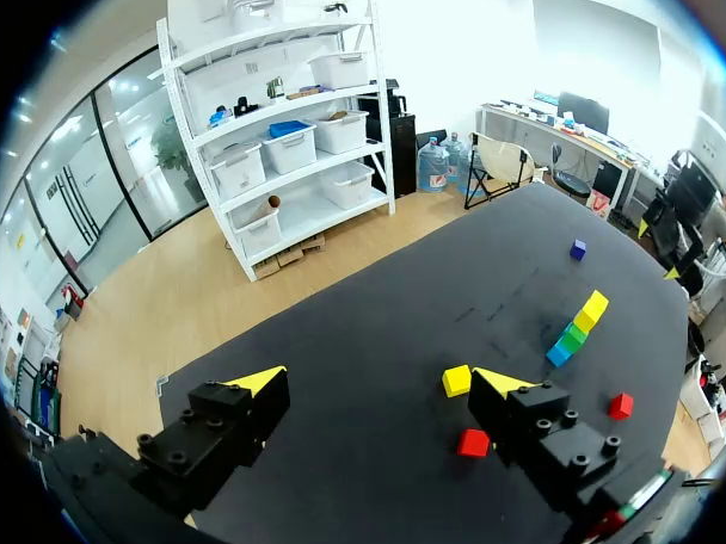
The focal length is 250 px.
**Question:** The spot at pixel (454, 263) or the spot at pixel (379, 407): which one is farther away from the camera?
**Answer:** the spot at pixel (454, 263)

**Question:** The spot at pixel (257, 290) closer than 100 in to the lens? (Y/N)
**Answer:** Y

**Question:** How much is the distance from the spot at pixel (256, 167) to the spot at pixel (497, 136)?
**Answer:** ~110.5 in

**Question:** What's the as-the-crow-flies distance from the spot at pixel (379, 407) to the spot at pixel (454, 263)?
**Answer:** ~11.4 in

